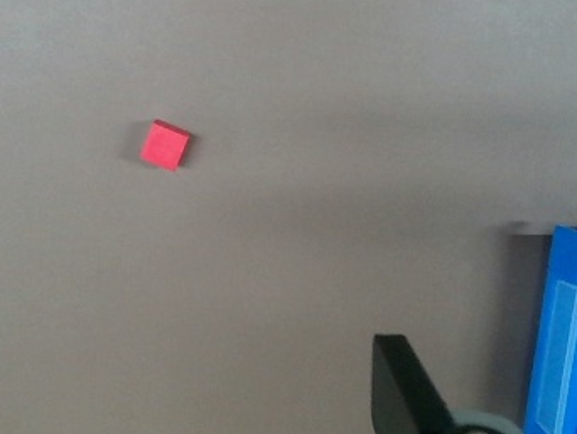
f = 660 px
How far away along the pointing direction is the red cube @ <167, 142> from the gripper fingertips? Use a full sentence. Along the tool axis, the red cube @ <167, 142> sits beyond the tool tip by 17.3 in.
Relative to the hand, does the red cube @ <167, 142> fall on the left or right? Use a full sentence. In the photo, the red cube @ <167, 142> is found to the left of the gripper.
